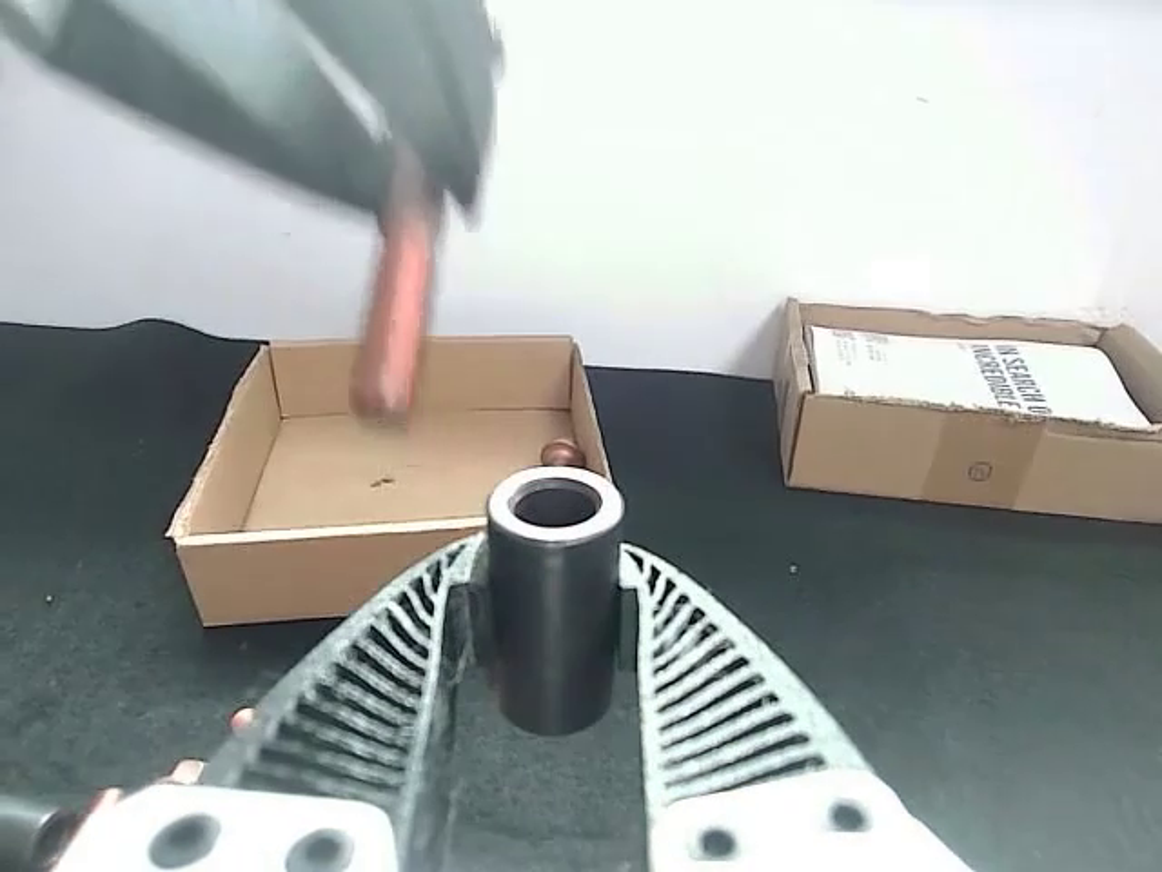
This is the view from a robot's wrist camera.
**Taking depth into account, what's the distance between the black cylindrical sleeve at pixel (554, 636) and the open brown cardboard box at pixel (325, 564)? Round it. Tell me briefly.**
approx 20 cm

**Who's closer to the camera, the open brown cardboard box or the black cylindrical sleeve? Tell me briefly.**
Closer: the black cylindrical sleeve

**How wide is the black cylindrical sleeve, so I know how far to open the claw? Round it. Tell me briefly.**
Just about 2 cm.

**how long is the thing, the black cylindrical sleeve
Round it. Tell me briefly.**
It's about 4 cm long.

